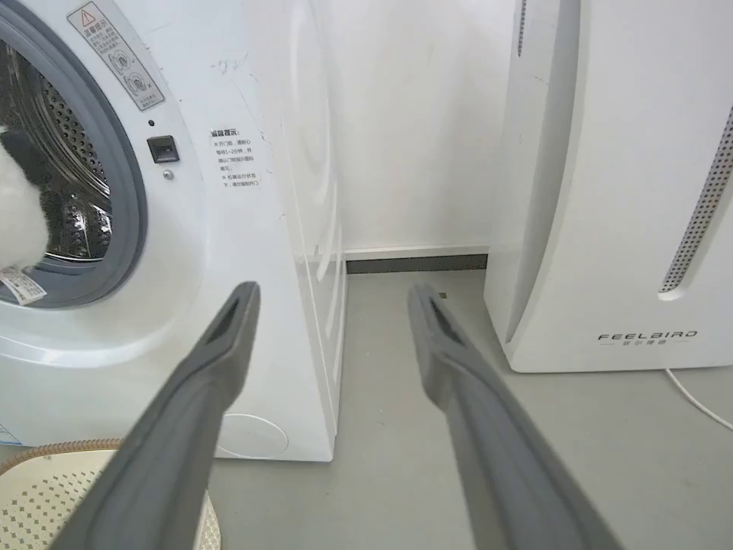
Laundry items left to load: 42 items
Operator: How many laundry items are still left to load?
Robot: 42 items
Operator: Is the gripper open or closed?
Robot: Open
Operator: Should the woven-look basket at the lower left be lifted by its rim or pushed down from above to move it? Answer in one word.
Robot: Rim
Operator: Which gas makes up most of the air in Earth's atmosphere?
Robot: Nitrogen
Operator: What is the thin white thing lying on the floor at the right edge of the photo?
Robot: A cable
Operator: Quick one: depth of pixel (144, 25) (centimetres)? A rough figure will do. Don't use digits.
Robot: twenty-three centimetres
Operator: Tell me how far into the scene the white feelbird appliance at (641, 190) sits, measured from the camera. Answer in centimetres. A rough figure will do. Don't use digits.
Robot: forty-six centimetres
